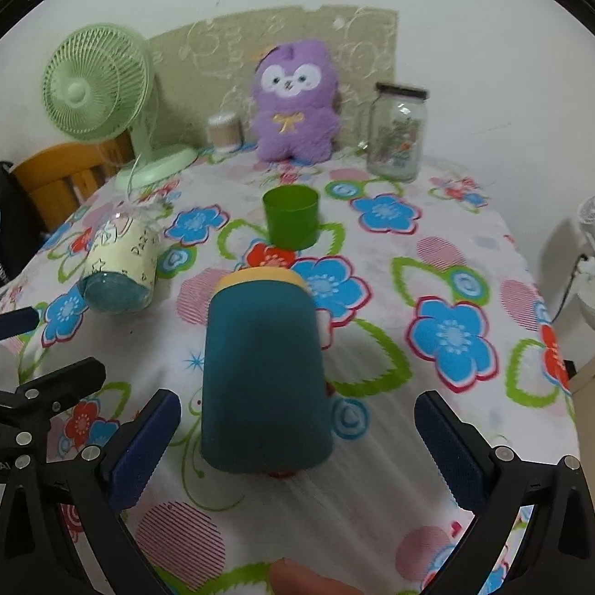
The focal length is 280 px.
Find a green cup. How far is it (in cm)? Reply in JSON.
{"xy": [294, 222], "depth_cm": 24.0}
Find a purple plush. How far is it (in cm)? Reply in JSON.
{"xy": [294, 81], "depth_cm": 31.7}
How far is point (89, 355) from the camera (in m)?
0.196
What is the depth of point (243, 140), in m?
0.478
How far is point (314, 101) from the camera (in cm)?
33.2
